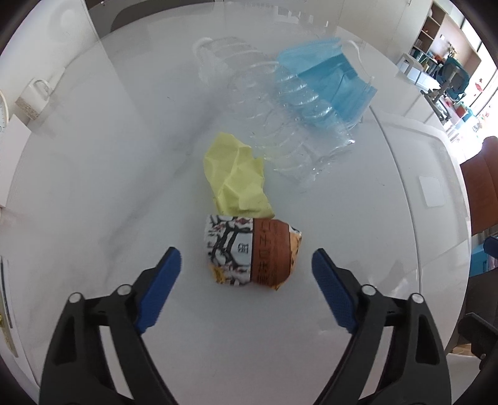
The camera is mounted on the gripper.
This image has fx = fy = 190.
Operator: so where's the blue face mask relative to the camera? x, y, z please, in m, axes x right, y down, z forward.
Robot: [0.071, -0.131, 0.134]
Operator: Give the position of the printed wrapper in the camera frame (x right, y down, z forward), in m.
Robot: [0.001, 0.028, 0.114]
